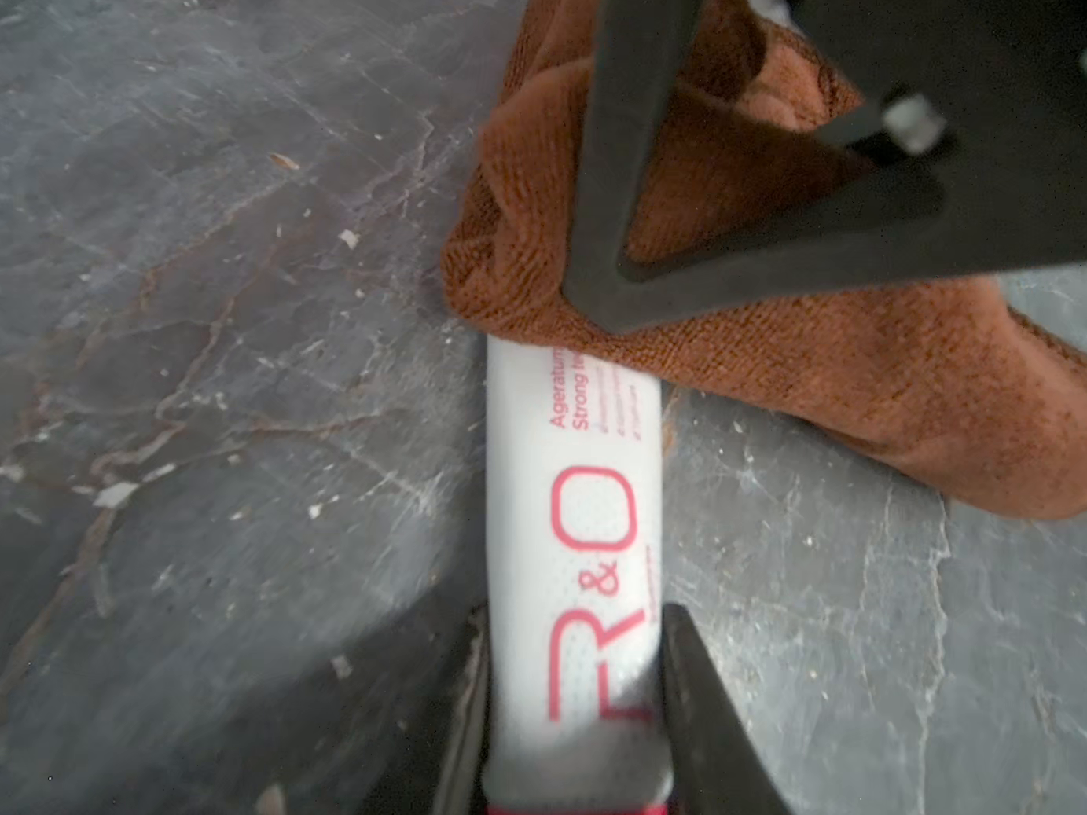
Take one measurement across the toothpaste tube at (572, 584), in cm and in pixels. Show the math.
Physical size ≈ 2.9 cm
Edges: (487, 584), (661, 584)
Size in the image = 661 - 487 = 174 px
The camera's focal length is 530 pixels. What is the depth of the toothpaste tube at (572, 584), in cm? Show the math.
Distance from the camera = focal length · physical size / size in the image = 530 · 2.9 / 174 = 8.8 cm
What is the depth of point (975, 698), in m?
0.128
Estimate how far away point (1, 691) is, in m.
0.076
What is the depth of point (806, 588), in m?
0.126
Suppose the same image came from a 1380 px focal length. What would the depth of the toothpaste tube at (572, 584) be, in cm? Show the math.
Distance from the camera = focal length · physical size / size in the image = 1380 · 2.9 / 174 = 23.0 cm
